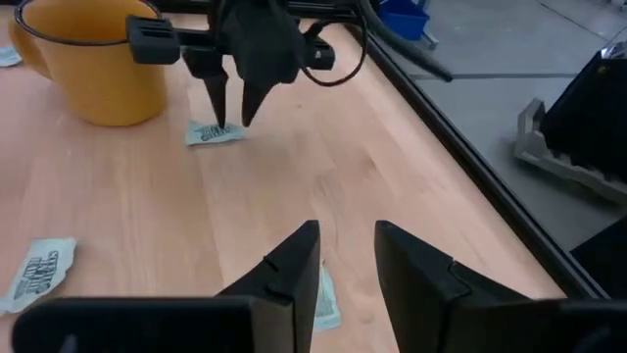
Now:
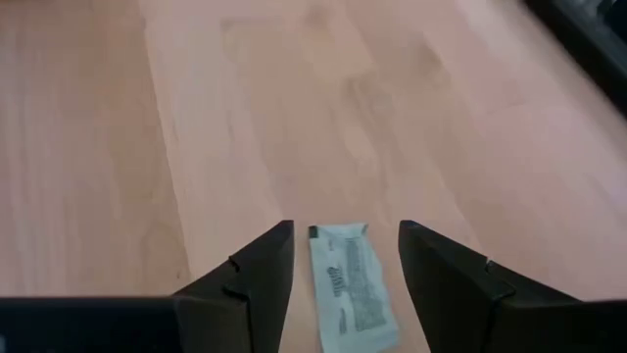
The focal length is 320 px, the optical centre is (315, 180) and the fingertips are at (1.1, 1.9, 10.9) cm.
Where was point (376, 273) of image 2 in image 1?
[329, 285]
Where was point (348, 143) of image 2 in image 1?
[317, 214]
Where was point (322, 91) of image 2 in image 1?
[302, 183]
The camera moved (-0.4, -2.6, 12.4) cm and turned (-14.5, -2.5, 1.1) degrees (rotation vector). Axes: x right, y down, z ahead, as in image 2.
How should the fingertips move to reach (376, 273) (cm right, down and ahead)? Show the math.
Match in image 1: (329, 285)
Lens distortion: small
Corrected for the turn = (329, 285) rotated by (14.5, 2.5, -1.1) degrees = (343, 200)
Disparity in y = 200 − 273 = -73 px
Pixels from centre = 200 − 180 = 20 px
Depth = (focal length × move down − pixels from centre × move ahead) ÷ disparity = (320 × (-2.6) − 20 × 12.4) ÷ (-73) = (-832 − 248) ÷ (-73) = -1080 ÷ (-73) = 14.8 cm
Right of the camera = (x − centre x) × depth ÷ focal length = (376 − 315) × 14.8 ÷ 320 = 2.8 cm
Down from the camera = (y − centre y) × depth ÷ focal length = (273 − 180) × 14.8 ÷ 320 = 4.3 cm
Offset = (right, down, depth) − fingertips = (2.8, 4.3, 14.8) − (1.1, 1.9, 10.9) = (1.7, 2.4, 3.9) cm
Would the fingertips close on that exact spot? no
